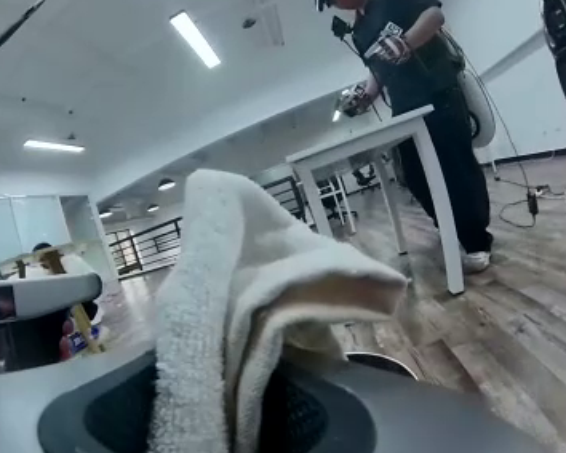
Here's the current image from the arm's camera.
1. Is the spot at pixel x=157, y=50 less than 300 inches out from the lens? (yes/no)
yes
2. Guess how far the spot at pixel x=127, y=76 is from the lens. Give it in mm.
roughly 3250 millimetres
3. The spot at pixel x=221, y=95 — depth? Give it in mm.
roughly 4278 millimetres
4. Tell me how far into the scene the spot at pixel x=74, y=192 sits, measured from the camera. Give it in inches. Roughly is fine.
roughly 163 inches
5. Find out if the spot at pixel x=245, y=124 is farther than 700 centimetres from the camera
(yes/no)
no
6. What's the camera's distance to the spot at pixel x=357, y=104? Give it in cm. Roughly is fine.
roughly 128 centimetres
